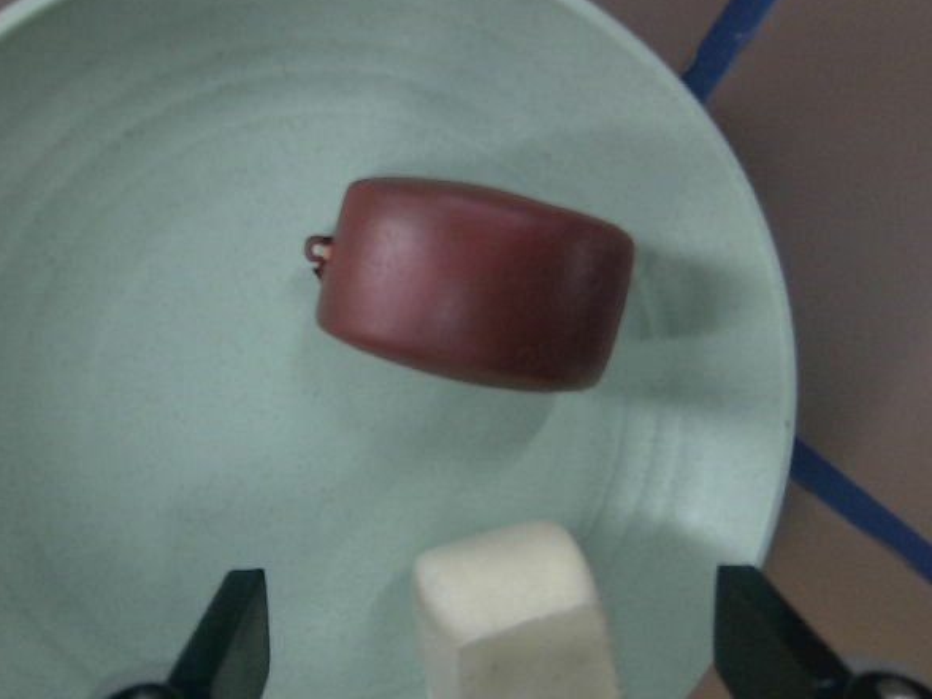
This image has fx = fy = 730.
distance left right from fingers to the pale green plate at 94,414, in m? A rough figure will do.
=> 0.08 m to the left
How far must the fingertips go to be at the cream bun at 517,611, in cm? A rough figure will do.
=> About 2 cm
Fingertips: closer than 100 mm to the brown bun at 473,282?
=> Yep
